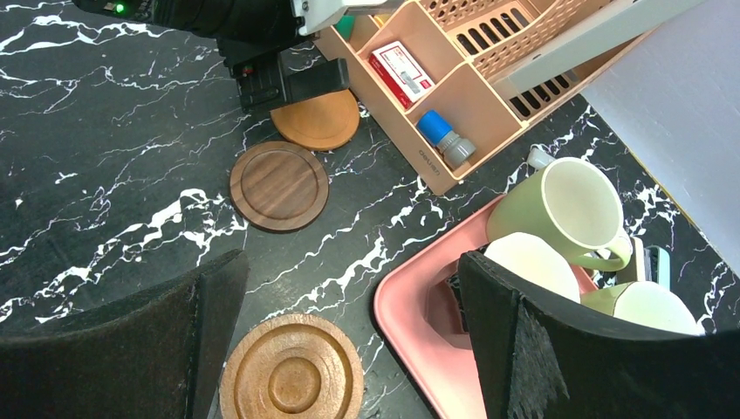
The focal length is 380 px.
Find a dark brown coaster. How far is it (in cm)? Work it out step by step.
Pixel: (278, 174)
Edge pixels: (230, 186), (328, 186)
Apparent size = 328 - 230 = 98 px
Real size ≈ 8.7 cm
Depth = focal length * real size / apparent size = 380 * 8.7 / 98 = 33.7 cm
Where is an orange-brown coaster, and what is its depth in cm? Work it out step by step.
Pixel: (317, 122)
Edge pixels: (283, 135), (359, 113)
Apparent size = sqrt((359 - 283)^2 + (135 - 113)^2) = 79 px
Real size ≈ 8.4 cm
Depth = focal length * real size / apparent size = 380 * 8.4 / 79 = 40.4 cm
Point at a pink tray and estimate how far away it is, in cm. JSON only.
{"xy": [417, 312], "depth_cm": 34.5}
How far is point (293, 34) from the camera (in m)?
0.256
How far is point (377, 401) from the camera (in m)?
0.313
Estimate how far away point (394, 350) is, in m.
0.320
